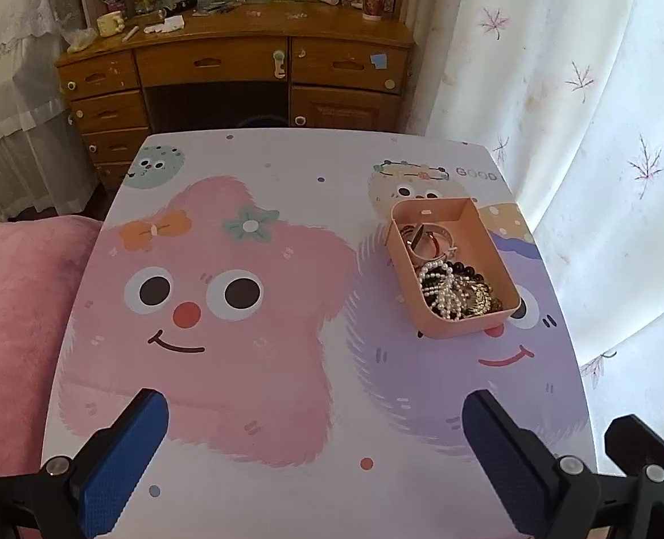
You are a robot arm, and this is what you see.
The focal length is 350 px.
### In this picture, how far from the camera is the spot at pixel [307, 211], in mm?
492

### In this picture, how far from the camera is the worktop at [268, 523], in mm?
264

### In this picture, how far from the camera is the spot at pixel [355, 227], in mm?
482

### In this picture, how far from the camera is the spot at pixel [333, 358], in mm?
371

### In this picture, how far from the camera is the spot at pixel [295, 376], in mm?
355

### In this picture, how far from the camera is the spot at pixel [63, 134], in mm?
1020

